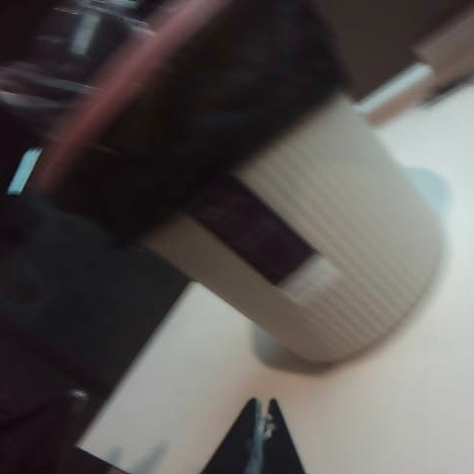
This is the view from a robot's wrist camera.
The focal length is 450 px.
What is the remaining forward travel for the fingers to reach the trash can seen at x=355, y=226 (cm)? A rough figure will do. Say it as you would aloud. twenty-two centimetres
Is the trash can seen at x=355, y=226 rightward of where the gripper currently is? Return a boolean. true
